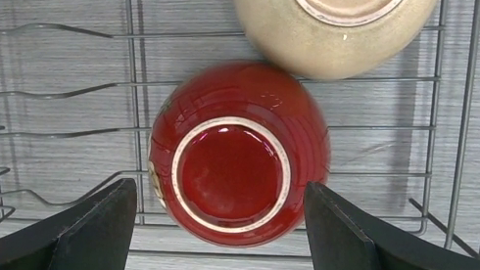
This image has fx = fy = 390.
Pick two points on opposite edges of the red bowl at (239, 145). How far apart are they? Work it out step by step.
Physical size ~ 10.0 cm
Edges: (192, 232), (285, 73)
Size in pixels = sqrt((285 - 192)**2 + (232 - 73)**2) = 184 px
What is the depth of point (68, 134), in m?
0.287
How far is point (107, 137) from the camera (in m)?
0.285
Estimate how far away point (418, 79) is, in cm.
24.9
